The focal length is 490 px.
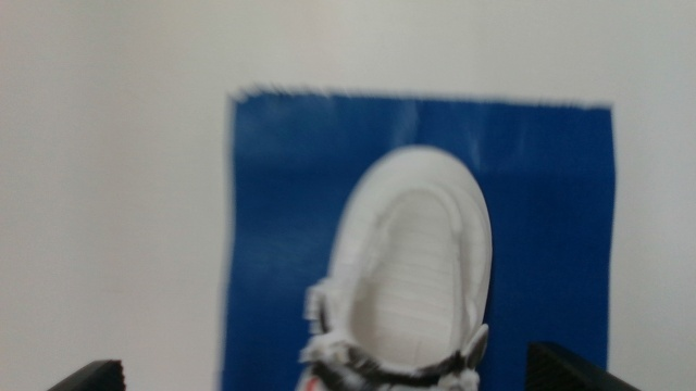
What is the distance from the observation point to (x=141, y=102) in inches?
6.92

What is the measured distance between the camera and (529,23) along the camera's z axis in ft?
0.568

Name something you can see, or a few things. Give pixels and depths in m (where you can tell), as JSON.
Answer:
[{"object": "mat", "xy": [284, 196]}, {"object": "shoe", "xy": [419, 261], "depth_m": 0.164}]

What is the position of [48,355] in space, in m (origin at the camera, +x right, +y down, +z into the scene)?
(-0.118, 0.061, 0.192)

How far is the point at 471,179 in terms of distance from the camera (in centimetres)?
16.9

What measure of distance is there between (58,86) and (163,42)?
4.4 cm

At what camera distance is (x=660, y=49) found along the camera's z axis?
173 mm

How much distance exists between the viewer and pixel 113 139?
179 mm

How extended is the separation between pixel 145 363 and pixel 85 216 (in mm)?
59

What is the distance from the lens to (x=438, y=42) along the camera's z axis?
171mm

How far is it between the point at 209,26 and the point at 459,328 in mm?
134

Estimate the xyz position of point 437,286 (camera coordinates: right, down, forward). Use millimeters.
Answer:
(28, 30, 164)

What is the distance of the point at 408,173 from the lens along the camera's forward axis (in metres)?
0.166

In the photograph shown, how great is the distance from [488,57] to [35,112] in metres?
0.166

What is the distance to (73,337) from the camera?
189 millimetres
